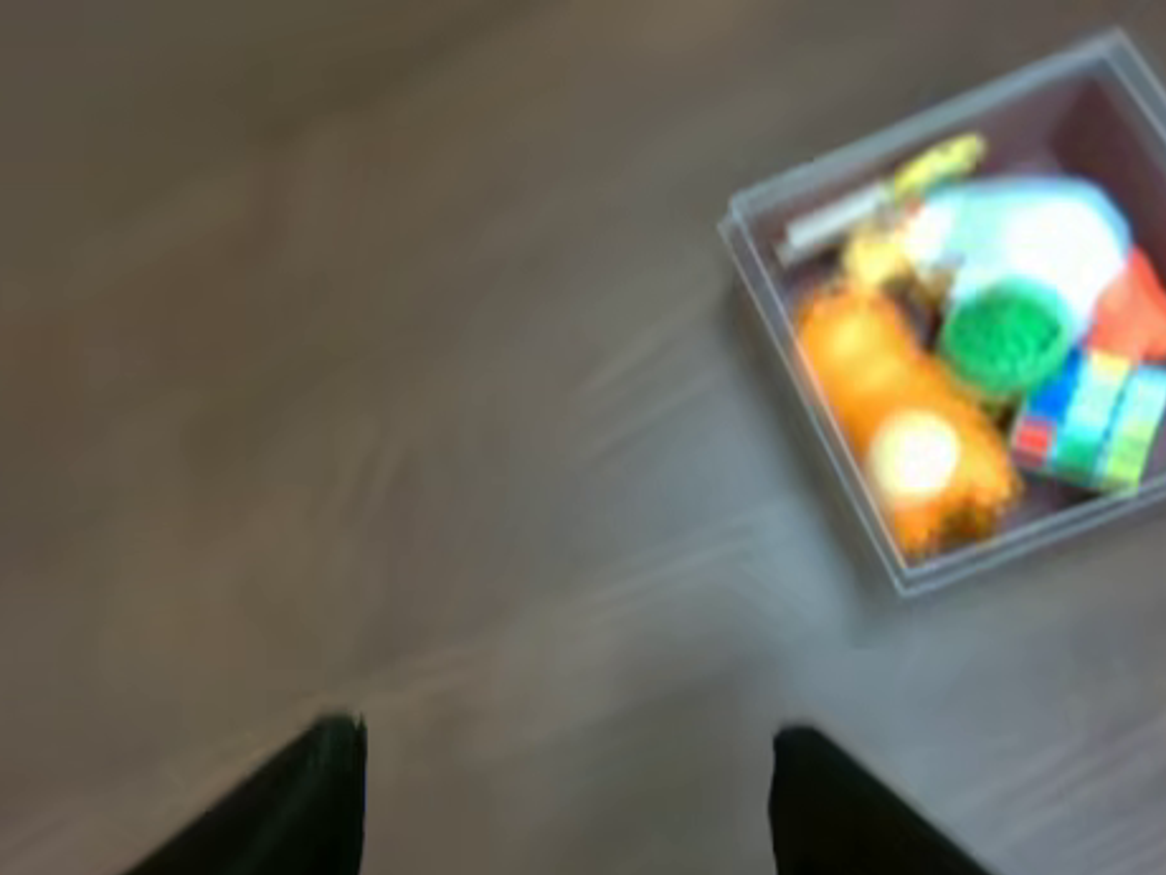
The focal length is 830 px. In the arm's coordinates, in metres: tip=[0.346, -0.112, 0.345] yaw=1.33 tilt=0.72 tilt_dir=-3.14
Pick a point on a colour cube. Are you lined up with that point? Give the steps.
Colour cube: pixel (1091, 417)
Where the gripper would land if lowered vertically: (709, 682)
Offset right in the image ≈ 0.179 m
Offset up in the image ≈ 0.120 m
Image right, in the arm's axes = (cos(yaw), sin(yaw)) = (cos(1.33), sin(1.33)) = (0.238, 0.971)
Image up, in the arm's axes = (-sin(yaw), cos(yaw)) = (-0.971, 0.238)
Move = offset right × image right + offset up × image up = 0.179 × (0.238, 0.971) + 0.120 × (-0.971, 0.238) = (-0.074, 0.202) m
Goal = tip + move = (0.346, -0.112) + (-0.074, 0.202) = (0.272, 0.090) m
Length of the move = √((-0.074)² + 0.202²) = 0.215 m
Lined up (within 0.02 m)? 0.215 ≥ 0.02, so no
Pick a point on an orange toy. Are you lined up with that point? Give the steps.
Orange toy: pixel (928, 447)
Where the gripper would land if lowered vertically: (709, 682)
Offset right in the image ≈ 0.105 m
Offset up in the image ≈ 0.107 m
Image right, in the arm's axes = (cos(yaw), sin(yaw)) = (cos(1.33), sin(1.33)) = (0.238, 0.971)
Image up, in the arm's axes = (-sin(yaw), cos(yaw)) = (-0.971, 0.238)
Move = offset right × image right + offset up × image up = 0.105 × (0.238, 0.971) + 0.107 × (-0.971, 0.238) = (-0.079, 0.127) m
Goal = tip + move = (0.346, -0.112) + (-0.079, 0.127) = (0.267, 0.015) m
Length of the move = √((-0.079)² + 0.127²) = 0.150 m
Lined up (within 0.02 m)? 0.150 ≥ 0.02, so no
